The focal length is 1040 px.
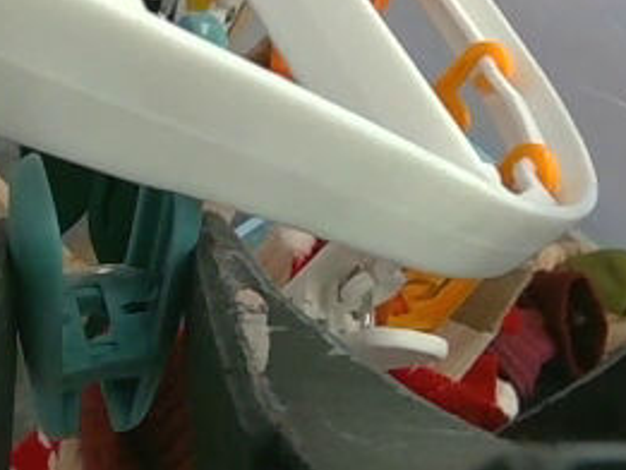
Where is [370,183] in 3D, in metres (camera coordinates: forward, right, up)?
(0.122, 0.006, 0.006)

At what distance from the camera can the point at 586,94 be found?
0.74 m

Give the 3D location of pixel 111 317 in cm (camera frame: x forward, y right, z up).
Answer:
(13.2, -2.6, -1.1)

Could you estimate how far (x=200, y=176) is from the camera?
0.350 feet

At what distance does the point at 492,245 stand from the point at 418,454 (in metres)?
0.08

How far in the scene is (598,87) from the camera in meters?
0.73

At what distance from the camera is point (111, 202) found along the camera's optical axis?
0.440 ft

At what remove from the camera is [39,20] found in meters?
0.08

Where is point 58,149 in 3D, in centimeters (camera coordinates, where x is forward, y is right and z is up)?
(9.5, -2.4, 0.8)

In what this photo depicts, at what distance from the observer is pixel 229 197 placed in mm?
111

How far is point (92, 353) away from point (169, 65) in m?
0.05

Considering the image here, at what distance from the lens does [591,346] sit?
2.251 ft

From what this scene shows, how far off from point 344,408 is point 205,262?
0.04m

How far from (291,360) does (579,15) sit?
66.5 cm

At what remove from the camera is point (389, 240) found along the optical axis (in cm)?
13.1

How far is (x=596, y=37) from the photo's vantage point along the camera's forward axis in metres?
0.72
